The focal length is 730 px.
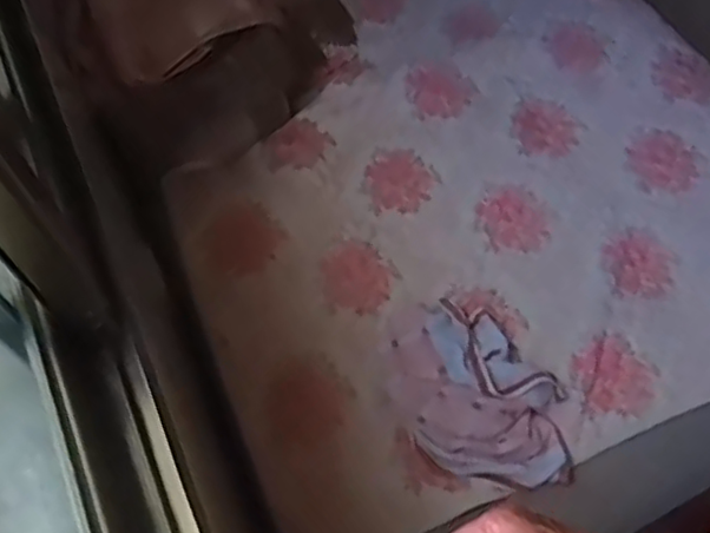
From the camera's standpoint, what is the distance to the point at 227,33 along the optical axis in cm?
127.2

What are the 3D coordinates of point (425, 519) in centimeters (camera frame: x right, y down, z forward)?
(9.5, 34.1, 98.5)

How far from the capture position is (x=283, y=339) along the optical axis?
3.574 ft

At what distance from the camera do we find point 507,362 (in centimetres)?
104.3

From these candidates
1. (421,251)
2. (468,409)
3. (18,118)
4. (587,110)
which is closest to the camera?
(18,118)

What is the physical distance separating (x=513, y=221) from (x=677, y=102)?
0.390 metres

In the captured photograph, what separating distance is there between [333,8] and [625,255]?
0.759 metres

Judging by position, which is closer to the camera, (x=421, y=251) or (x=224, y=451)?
(x=224, y=451)

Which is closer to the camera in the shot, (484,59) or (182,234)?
(182,234)

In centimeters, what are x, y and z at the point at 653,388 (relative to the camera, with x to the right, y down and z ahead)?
(44.1, 18.0, 107.6)

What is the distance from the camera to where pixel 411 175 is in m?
1.248

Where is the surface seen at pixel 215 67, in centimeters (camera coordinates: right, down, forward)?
(-24.5, -34.9, 128.1)

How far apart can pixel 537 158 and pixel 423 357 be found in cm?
44.8

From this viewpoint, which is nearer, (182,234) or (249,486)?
(249,486)

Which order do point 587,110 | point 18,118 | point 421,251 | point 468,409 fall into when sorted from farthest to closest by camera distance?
1. point 587,110
2. point 421,251
3. point 468,409
4. point 18,118

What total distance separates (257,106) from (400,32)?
0.362 metres

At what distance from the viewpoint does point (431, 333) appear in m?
1.040

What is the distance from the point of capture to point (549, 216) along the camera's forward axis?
121.7 cm

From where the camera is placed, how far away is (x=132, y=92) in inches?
48.58

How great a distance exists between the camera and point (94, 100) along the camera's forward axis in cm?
121.2

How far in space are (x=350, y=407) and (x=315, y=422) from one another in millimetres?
56

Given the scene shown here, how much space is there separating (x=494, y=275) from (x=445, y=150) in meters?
0.257

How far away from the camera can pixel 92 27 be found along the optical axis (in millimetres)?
1190
